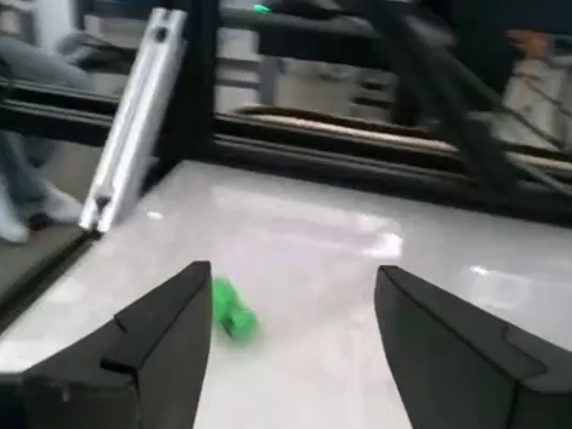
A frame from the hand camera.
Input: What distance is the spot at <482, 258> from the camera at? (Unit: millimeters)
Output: 290 mm
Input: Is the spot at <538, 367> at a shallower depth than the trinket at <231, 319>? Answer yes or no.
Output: yes
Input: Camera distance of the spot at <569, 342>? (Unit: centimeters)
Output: 23.1 cm
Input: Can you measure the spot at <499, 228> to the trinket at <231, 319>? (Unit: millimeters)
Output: 213 mm
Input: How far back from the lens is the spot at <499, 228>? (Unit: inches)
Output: 12.8 in
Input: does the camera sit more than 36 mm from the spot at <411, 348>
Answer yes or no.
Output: yes
